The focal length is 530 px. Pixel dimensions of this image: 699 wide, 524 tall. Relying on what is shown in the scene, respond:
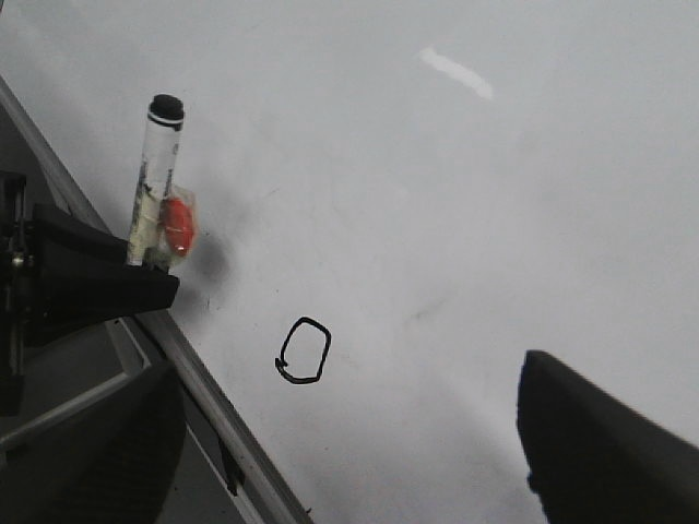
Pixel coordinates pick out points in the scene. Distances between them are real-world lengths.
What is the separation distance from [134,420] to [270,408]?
0.231m

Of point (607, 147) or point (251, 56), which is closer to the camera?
point (607, 147)

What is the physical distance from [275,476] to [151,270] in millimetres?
137

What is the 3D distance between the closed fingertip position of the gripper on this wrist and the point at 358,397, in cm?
16.4

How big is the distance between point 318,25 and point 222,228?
135mm

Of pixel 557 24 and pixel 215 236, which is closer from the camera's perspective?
pixel 557 24

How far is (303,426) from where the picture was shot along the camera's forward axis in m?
0.298

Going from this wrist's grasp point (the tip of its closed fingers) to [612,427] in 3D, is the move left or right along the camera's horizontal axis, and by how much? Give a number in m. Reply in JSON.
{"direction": "right", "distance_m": 0.039}

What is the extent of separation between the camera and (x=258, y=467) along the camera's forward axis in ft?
1.030

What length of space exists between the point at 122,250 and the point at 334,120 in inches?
5.19

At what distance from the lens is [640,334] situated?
0.199 meters

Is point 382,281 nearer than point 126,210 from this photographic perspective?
Yes

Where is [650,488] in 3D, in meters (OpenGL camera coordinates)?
(0.039, -0.031, -0.071)

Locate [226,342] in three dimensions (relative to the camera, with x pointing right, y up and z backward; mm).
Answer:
(-80, -58, -337)

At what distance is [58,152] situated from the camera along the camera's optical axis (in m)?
0.476

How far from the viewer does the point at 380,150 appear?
26.9 cm

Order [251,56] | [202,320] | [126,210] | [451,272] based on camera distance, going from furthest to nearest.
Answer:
[126,210], [202,320], [251,56], [451,272]

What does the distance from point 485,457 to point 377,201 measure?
129 mm

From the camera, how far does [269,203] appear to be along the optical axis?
0.315 metres

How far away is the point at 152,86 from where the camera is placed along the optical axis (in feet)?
1.274

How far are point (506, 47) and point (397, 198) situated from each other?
0.269 feet

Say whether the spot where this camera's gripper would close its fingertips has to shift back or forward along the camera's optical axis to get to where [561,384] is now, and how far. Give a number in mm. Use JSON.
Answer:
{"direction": "back", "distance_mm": 20}

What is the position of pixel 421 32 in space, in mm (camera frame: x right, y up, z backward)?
(32, 104, -256)

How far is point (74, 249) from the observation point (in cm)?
26.7

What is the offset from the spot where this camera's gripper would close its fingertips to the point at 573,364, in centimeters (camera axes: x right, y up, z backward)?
(8.6, -1.3, -9.5)

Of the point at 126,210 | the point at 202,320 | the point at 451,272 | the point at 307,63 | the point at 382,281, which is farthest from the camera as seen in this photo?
the point at 126,210

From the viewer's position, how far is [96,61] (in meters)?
0.437
